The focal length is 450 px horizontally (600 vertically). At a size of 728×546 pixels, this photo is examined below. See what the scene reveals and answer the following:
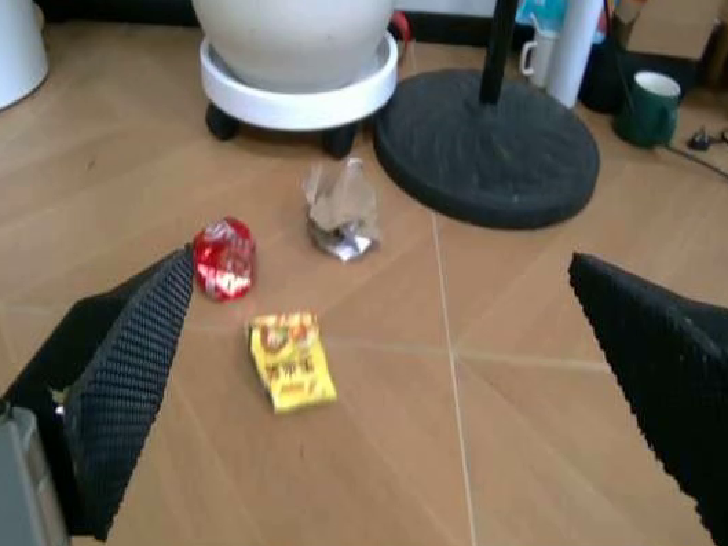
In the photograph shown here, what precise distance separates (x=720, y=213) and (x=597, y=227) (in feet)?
0.782

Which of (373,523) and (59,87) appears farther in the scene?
(59,87)

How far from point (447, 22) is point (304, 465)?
1004 mm

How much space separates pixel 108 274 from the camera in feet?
2.042

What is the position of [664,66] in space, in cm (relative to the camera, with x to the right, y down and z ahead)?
(61.7, -32.0, 94.8)

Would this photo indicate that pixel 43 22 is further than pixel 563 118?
Yes

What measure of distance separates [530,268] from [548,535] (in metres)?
0.315

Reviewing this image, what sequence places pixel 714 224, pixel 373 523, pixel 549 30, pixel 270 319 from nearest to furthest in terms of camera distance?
pixel 373 523, pixel 270 319, pixel 714 224, pixel 549 30

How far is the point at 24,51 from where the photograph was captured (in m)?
0.887

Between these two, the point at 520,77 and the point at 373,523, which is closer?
the point at 373,523

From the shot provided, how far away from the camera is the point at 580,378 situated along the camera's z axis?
0.578 m

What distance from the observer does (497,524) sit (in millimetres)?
463

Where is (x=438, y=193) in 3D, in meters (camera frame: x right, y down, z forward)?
(0.120, -0.099, 0.742)

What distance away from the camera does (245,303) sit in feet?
2.001

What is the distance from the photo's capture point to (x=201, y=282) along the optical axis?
59.4 cm

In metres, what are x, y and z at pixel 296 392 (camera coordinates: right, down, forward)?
(-0.079, 0.103, 0.513)

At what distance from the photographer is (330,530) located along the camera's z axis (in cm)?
44.4

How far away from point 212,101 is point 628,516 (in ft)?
2.530

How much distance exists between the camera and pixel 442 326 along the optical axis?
2.009 feet

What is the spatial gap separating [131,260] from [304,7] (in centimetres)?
39.1

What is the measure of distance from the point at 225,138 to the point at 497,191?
514 millimetres

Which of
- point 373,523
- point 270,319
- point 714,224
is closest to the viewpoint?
point 373,523

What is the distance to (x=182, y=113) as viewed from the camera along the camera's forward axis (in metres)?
0.913
